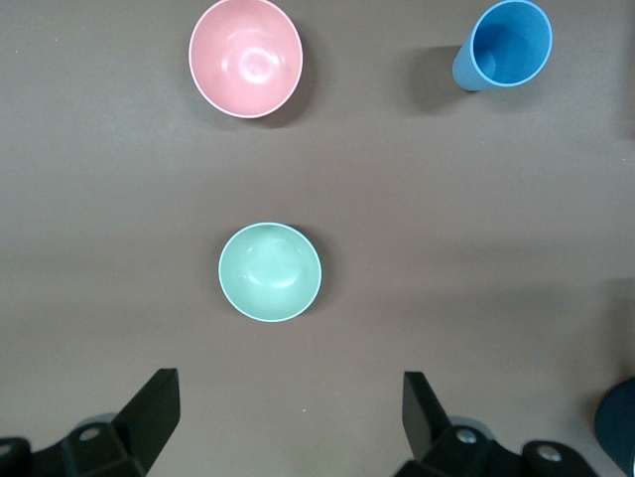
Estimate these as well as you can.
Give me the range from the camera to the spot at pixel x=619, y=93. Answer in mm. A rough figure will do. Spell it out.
four hundred ninety-one millimetres

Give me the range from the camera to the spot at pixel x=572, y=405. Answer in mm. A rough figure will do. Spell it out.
five hundred seventy-four millimetres

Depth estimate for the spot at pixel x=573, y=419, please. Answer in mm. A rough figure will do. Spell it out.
five hundred seventy-eight millimetres

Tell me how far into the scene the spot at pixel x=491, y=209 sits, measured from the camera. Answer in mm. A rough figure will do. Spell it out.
five hundred twenty-four millimetres

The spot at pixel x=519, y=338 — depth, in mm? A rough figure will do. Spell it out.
five hundred fifty-six millimetres

